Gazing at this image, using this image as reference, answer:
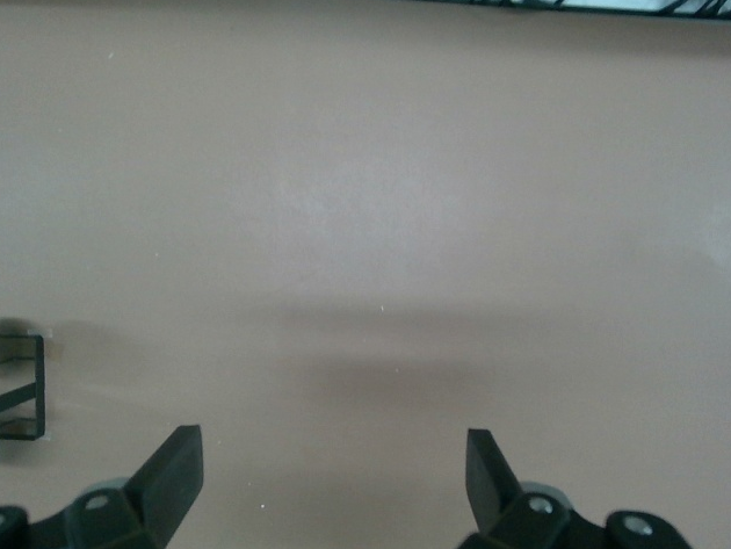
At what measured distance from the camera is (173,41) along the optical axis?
21.34 inches

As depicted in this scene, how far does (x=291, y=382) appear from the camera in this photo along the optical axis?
0.565 metres

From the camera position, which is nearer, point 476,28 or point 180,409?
point 476,28

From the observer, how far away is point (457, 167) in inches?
21.49

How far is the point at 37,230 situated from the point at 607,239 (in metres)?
0.708

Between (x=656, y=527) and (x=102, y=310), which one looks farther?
(x=102, y=310)

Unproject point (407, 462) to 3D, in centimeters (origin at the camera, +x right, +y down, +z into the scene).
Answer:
(5.4, 24.0, 57.0)

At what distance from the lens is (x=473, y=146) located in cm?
54.4

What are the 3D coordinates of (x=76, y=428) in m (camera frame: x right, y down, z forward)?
(-0.372, 0.198, 0.574)

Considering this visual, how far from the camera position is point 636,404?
1.841ft

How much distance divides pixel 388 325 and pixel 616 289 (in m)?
0.288

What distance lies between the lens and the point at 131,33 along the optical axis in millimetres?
542

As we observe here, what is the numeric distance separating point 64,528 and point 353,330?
1.522 feet

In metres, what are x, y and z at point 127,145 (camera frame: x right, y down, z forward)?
(-0.293, -0.158, 0.550)

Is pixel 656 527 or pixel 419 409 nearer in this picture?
pixel 656 527

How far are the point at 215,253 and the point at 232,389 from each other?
0.172 metres

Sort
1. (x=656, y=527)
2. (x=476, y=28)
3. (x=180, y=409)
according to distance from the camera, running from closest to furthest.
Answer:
(x=656, y=527) → (x=476, y=28) → (x=180, y=409)

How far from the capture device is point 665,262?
21.63 inches

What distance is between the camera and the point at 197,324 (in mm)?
563

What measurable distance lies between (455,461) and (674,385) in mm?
293

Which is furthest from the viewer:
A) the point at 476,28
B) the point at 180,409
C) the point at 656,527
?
the point at 180,409

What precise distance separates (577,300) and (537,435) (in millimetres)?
179

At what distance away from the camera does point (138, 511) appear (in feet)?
0.370
